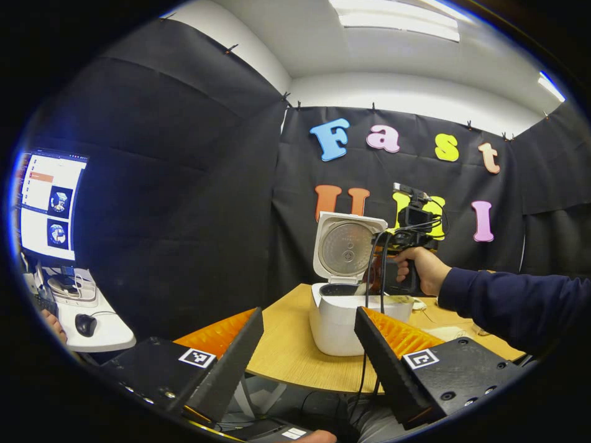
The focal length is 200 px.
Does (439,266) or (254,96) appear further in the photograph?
(254,96)

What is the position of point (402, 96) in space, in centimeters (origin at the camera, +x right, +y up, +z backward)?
(86.0, 121.8, -117.8)

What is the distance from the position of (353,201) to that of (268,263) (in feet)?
2.075

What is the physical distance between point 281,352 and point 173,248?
575mm

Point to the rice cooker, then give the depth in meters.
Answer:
[350,312], 0.335 meters

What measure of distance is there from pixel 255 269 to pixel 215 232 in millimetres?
349

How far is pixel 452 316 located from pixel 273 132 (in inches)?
55.47

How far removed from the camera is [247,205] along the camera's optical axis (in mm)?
993

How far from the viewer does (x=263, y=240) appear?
43.43 inches

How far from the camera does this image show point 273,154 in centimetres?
113.6

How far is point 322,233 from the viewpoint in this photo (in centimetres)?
59.4

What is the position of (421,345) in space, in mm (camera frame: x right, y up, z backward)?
(67, -78, -72)

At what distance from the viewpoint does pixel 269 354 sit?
36.7 centimetres

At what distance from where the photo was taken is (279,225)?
1145 millimetres

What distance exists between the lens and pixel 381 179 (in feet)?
3.435

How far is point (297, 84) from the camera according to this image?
5.241ft

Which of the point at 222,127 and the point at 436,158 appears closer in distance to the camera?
the point at 222,127

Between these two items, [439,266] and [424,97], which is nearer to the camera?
[439,266]
